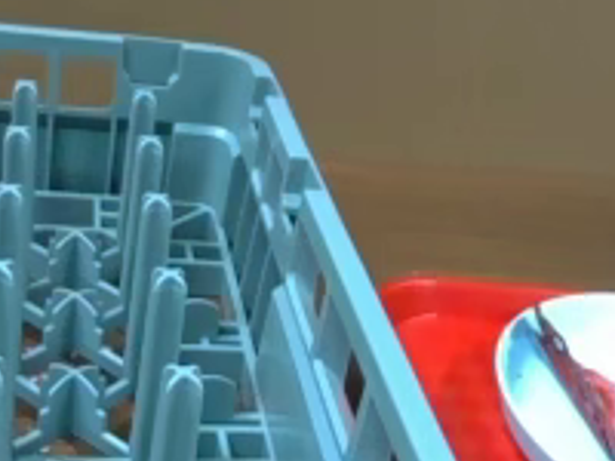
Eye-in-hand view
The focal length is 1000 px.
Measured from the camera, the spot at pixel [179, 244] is 471 millimeters away.
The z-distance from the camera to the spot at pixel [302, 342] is 349 millimeters.
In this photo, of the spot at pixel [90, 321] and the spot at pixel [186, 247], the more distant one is the spot at pixel [186, 247].
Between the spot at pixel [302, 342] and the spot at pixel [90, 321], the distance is 96 millimeters.
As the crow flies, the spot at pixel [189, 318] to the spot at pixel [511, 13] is 339 millimeters.
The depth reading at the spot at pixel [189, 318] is 408 millimeters.
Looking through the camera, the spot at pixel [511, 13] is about 641 millimeters away.
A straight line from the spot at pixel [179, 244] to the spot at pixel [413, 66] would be 242 millimeters long.
